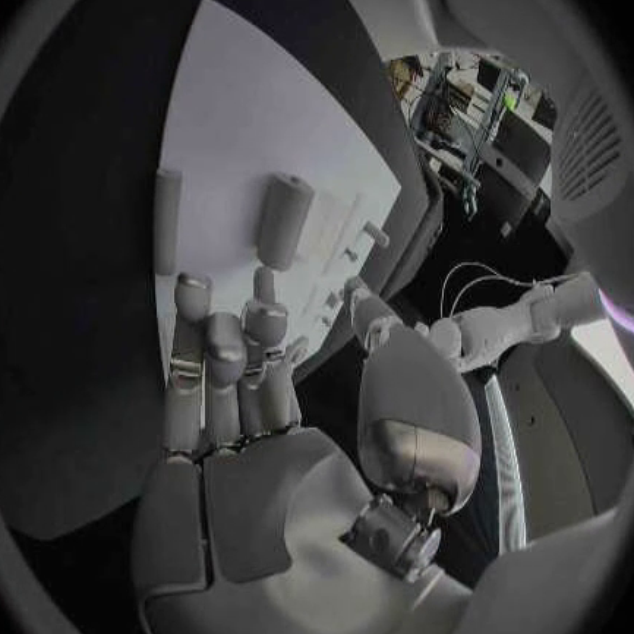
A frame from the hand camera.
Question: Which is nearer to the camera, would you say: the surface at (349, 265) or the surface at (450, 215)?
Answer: the surface at (349, 265)

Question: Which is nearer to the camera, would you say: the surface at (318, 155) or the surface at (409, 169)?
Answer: the surface at (318, 155)

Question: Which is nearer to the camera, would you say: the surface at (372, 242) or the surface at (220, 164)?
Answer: the surface at (220, 164)

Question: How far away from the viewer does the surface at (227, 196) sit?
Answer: 4.7 in

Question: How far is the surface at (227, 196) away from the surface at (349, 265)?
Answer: 10.2 in

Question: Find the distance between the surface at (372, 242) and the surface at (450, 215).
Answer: 123.8 in

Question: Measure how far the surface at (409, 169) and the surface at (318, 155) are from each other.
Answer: 10.6 in

